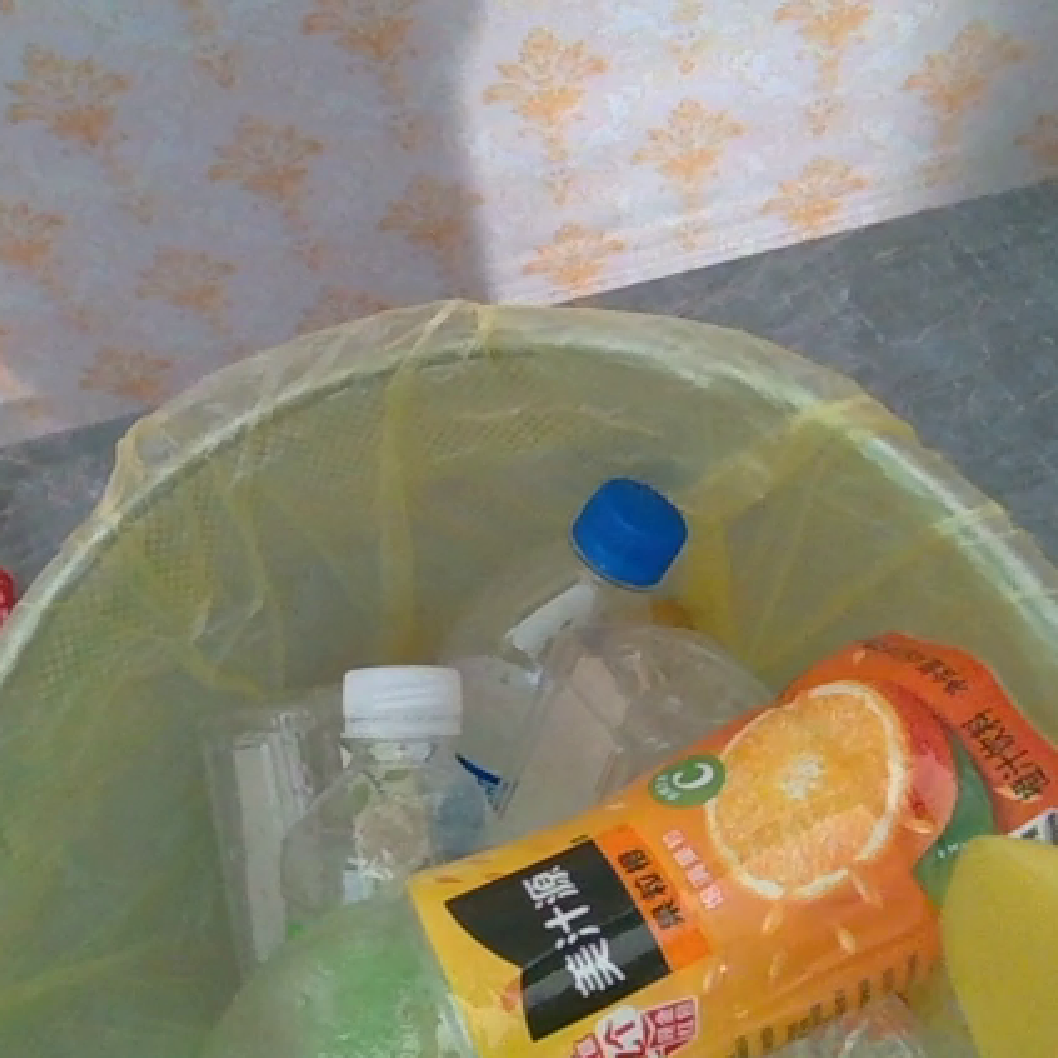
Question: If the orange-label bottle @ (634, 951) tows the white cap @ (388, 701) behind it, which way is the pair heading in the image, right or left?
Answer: Right

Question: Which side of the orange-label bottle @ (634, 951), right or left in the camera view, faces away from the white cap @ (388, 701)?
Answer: Right

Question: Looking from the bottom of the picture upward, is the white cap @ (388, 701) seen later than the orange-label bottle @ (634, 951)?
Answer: Yes

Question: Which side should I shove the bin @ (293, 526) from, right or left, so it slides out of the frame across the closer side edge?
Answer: Right

